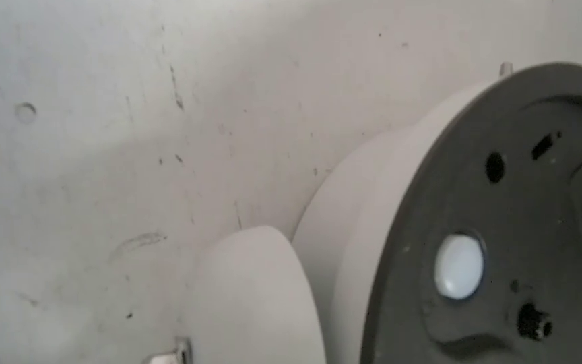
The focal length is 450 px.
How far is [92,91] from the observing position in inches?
3.98

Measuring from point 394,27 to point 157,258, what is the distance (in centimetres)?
9.5

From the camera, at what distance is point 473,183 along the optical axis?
0.300ft

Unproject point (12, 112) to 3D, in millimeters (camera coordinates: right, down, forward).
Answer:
(-55, -13, 94)

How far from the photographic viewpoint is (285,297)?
0.082 meters

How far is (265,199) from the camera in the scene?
122mm

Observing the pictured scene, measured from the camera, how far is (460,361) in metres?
0.088

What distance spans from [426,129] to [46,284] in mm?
86

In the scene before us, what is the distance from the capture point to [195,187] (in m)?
0.113

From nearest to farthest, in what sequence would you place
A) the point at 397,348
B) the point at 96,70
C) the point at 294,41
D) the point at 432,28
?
the point at 397,348 < the point at 96,70 < the point at 294,41 < the point at 432,28

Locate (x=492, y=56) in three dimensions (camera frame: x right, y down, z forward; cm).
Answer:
(7.4, -4.2, 16.5)

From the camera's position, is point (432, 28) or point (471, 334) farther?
point (432, 28)

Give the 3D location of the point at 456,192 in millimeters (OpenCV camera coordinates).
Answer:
(33, 2, 89)

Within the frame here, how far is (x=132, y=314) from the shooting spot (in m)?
0.106

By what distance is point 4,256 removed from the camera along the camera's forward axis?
94 mm

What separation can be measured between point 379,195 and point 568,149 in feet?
0.169

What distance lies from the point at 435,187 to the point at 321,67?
2.23 inches

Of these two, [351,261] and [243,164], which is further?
[243,164]

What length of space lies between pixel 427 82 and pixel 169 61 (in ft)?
0.276

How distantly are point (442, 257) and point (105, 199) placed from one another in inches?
2.89

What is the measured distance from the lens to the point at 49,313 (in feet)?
0.321

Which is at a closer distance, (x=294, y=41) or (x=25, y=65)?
(x=25, y=65)

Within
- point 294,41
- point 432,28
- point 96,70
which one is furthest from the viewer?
point 432,28
